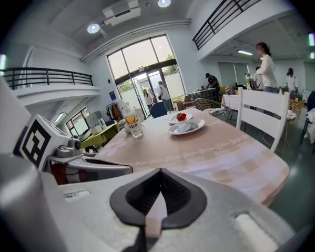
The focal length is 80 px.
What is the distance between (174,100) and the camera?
4.118 metres

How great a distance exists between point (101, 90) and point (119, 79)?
111.8 centimetres

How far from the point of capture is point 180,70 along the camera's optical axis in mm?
3424

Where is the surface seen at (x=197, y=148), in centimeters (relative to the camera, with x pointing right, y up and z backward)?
(11.7, -6.4, -20.9)

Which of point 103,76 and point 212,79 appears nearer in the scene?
point 212,79

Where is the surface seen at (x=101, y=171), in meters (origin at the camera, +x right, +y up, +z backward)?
(-0.076, -0.061, -0.087)

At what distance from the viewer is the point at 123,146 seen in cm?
37.8

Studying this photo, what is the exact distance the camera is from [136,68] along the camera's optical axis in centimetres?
356.6

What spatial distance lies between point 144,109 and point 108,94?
6.907ft

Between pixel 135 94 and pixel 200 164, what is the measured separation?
439.6cm

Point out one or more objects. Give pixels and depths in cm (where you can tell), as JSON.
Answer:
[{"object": "white chair", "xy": [263, 120]}, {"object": "drink bottle", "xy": [133, 123], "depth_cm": 39.7}]

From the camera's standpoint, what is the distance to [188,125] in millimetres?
317

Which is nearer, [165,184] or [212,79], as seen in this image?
[165,184]

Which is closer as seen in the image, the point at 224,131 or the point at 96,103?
the point at 224,131

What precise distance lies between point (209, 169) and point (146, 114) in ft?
13.590

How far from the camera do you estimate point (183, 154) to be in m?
0.211

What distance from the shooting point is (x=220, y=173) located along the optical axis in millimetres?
117

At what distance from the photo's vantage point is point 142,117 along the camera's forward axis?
3.832m
